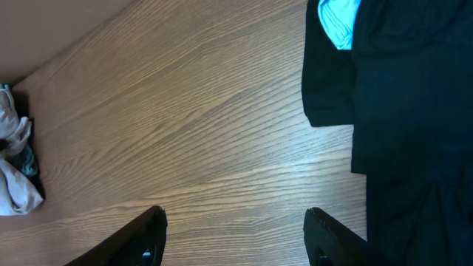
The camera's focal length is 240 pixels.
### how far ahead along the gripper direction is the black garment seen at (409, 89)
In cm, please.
18.5 cm

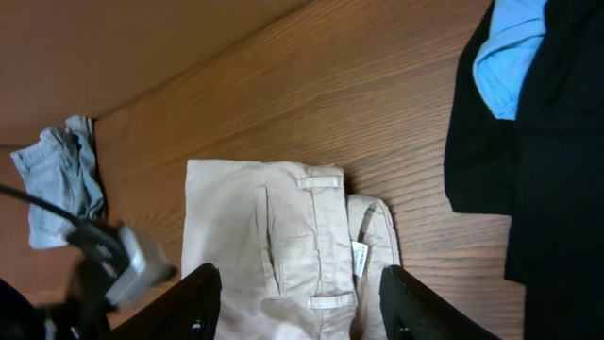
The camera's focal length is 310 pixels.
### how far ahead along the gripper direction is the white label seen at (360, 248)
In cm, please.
20.7 cm

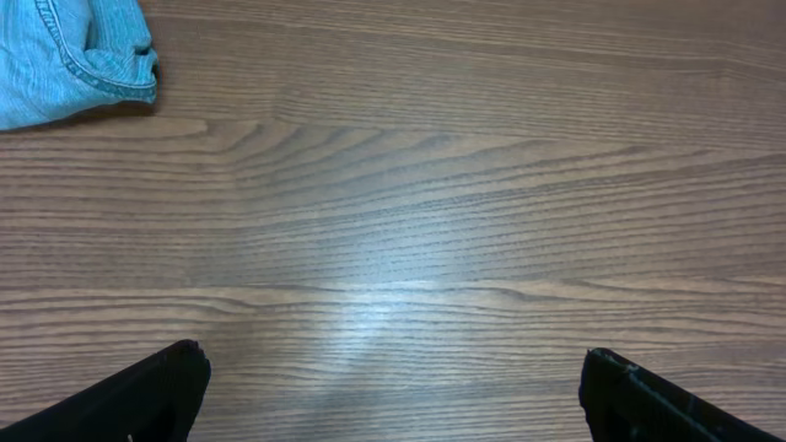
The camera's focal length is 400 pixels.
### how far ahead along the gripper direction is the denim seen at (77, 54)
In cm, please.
18.7 cm

